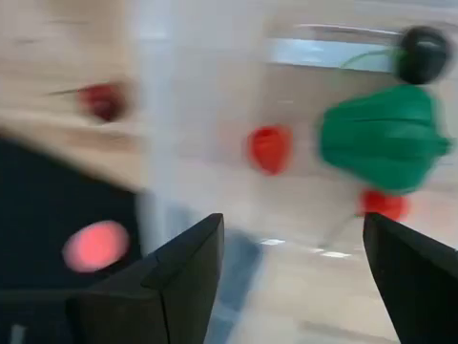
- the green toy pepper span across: 4.7 centimeters.
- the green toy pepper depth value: 12.7 centimeters.
